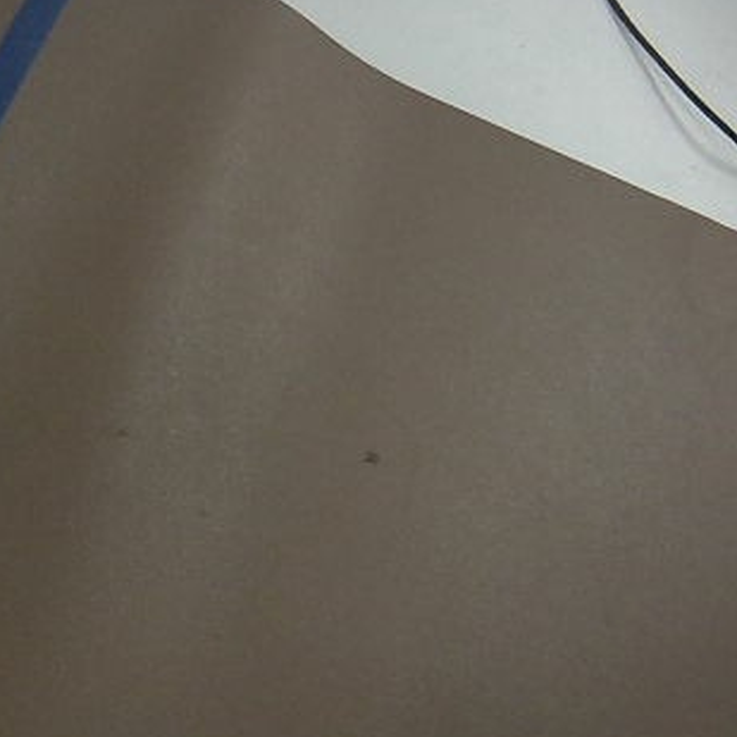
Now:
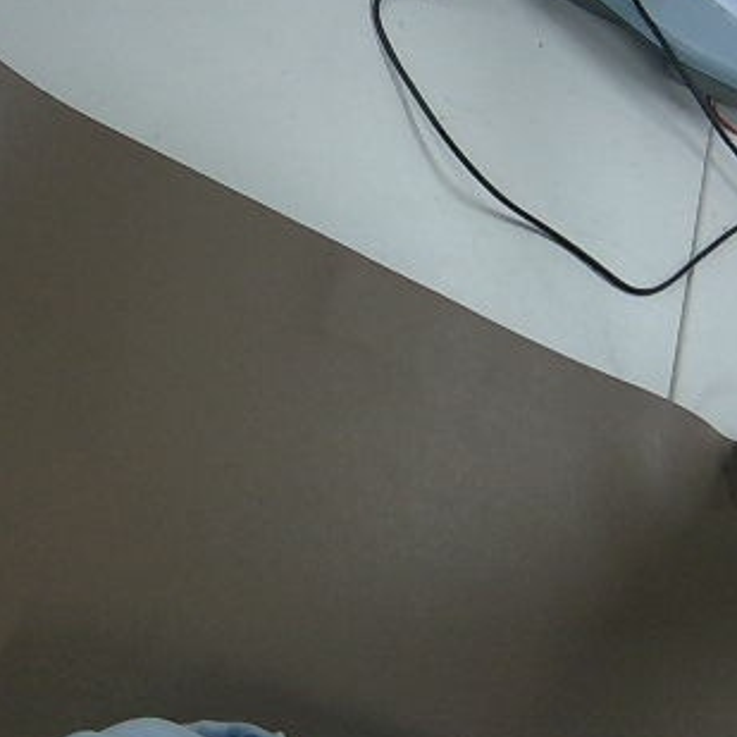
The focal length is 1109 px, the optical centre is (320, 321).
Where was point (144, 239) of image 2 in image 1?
[494, 216]
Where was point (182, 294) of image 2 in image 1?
[542, 272]
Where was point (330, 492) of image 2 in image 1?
[729, 478]
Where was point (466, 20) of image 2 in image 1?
out of view
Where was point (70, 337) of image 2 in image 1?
[442, 325]
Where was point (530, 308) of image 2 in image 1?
out of view
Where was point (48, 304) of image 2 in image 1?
[414, 290]
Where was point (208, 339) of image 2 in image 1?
[577, 319]
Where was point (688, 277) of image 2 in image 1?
out of view
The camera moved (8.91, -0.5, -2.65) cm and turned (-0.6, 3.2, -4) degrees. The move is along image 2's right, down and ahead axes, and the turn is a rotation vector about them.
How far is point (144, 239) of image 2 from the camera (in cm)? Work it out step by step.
In image 1: (494, 216)
Lens distortion: small
Corrected for the turn = (494, 216) rotated by (0.6, -3.2, 4) degrees = (438, 215)
Disparity in x = 438 - 144 = 294 px
Pixels from centre = 438 - 320 = 118 px
Depth = (focal length × move right - pixels from centre × move ahead) / disparity = (1109 × 8.91 - 118 × (-2.65)) / 294 = (9881.19 - (-312.7)) / 294 = 10193.89 / 294 = 34.7 cm
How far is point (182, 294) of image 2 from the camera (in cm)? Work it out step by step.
In image 1: (542, 272)
Lens distortion: small
Corrected for the turn = (542, 272) rotated by (0.6, -3.2, 4) degrees = (482, 274)
Disparity in x = 482 - 182 = 300 px
Pixels from centre = 482 - 320 = 162 px
Depth = (focal length × move right - pixels from centre × move ahead) / disparity = (1109 × 8.91 - 162 × (-2.65)) / 300 = (9881.19 - (-429.3)) / 300 = 10310.49 / 300 = 34.4 cm
